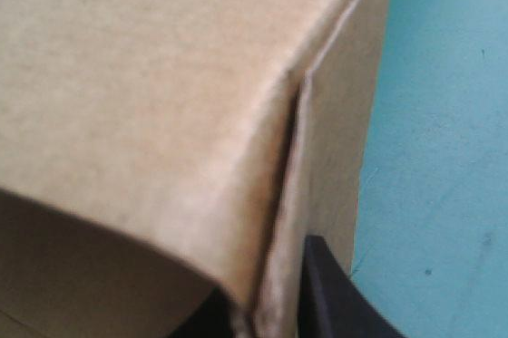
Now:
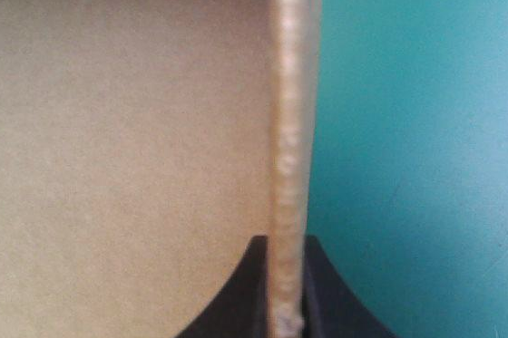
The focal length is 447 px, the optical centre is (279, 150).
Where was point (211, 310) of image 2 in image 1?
on the gripper
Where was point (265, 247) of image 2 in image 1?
on the gripper
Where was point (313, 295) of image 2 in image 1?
on the gripper
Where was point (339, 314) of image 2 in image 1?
on the gripper
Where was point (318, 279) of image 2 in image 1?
on the gripper
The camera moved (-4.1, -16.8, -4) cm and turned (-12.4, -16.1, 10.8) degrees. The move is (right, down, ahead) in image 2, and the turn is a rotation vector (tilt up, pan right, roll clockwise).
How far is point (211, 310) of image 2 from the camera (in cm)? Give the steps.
Match in image 1: it moves with the camera, so can't triangulate
Estimated depth ≈ 8.2 cm
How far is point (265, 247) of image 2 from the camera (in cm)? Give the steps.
Match in image 1: it moves with the camera, so can't triangulate
Estimated depth ≈ 10.8 cm
